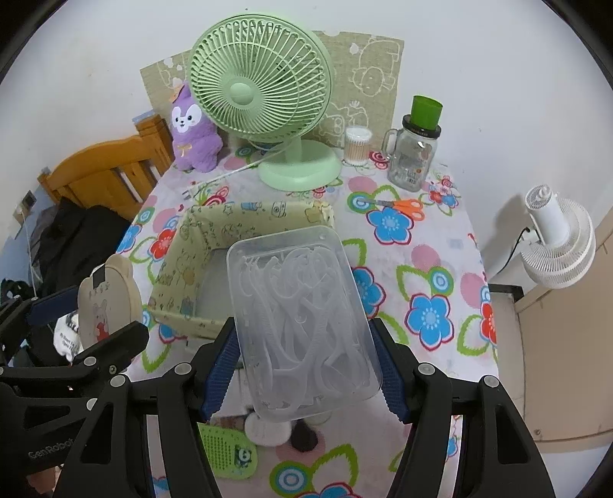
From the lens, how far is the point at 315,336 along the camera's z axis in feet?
0.325

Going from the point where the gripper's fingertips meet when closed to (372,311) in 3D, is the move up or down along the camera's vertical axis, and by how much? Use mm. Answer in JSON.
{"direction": "down", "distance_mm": 29}

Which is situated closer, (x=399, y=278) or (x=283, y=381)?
(x=283, y=381)

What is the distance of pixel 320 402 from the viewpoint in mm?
92

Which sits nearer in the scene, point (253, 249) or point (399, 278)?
point (253, 249)

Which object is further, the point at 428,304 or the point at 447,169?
the point at 447,169

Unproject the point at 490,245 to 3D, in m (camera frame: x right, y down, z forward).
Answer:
(0.725, -0.066, 0.711)

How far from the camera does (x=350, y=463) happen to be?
0.656 feet

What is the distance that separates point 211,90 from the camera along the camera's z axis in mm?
243

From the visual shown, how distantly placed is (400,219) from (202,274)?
0.336m

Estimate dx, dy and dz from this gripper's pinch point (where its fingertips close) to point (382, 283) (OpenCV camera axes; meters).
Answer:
(0.110, -0.006, 0.193)

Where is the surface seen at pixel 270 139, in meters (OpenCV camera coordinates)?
(-0.055, -0.197, 0.340)

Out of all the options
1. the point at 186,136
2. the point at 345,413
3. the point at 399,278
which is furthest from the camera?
the point at 186,136

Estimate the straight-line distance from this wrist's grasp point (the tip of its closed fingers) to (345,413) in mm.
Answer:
184

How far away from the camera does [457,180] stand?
1.721ft

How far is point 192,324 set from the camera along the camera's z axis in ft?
0.708

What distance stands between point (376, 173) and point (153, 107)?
0.592 meters

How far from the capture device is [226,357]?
87 millimetres

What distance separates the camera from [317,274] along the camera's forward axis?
0.107 metres

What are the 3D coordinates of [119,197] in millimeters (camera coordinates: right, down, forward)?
(-724, -254, 684)

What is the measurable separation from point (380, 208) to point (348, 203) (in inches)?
2.35

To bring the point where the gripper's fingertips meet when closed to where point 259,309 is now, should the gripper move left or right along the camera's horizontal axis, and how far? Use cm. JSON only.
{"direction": "left", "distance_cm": 2.2}

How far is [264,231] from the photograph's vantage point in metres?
0.311

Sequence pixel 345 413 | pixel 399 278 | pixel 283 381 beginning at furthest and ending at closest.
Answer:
pixel 399 278 → pixel 345 413 → pixel 283 381

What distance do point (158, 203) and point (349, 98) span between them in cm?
47.5

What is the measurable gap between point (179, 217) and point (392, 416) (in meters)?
0.485

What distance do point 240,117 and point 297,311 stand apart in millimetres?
297
